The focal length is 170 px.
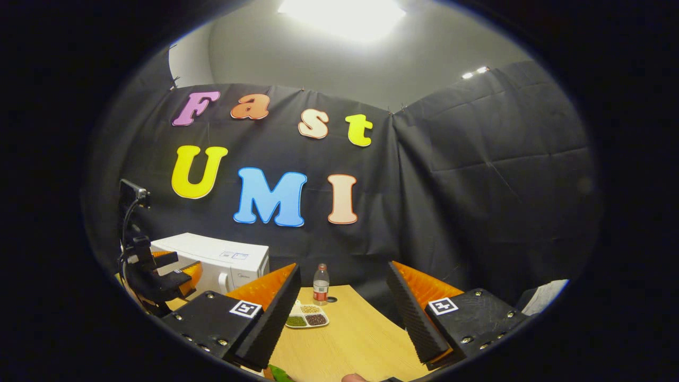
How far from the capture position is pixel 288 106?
84.7cm

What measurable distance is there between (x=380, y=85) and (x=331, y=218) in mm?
1437

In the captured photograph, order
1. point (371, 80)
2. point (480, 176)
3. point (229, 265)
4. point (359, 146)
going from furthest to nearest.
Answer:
point (371, 80) > point (359, 146) > point (480, 176) > point (229, 265)

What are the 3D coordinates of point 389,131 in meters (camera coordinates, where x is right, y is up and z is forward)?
(0.327, 0.488, 1.056)

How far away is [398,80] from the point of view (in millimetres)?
1297

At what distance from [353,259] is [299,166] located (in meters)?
0.619

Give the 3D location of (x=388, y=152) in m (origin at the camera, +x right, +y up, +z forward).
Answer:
(0.295, 0.299, 1.013)

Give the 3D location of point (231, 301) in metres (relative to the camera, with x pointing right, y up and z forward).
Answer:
(-0.062, -0.068, 0.062)

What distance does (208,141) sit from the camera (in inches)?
25.35

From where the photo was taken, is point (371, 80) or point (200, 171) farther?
point (371, 80)

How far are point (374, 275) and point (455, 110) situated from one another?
1.111 metres

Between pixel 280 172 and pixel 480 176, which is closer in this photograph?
pixel 480 176

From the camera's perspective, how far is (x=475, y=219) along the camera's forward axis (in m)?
0.552

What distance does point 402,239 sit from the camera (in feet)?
2.879

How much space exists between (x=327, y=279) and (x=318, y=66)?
1939 millimetres

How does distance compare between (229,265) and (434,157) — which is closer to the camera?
(229,265)

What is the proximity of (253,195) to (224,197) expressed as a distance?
5.85 inches

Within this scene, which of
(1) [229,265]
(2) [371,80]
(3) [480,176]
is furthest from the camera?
(2) [371,80]

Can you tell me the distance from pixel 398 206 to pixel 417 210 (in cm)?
13.0

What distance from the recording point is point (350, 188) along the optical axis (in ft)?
2.996

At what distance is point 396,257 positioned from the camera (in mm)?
887

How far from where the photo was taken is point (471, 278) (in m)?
0.528

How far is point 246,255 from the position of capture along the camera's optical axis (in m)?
0.467
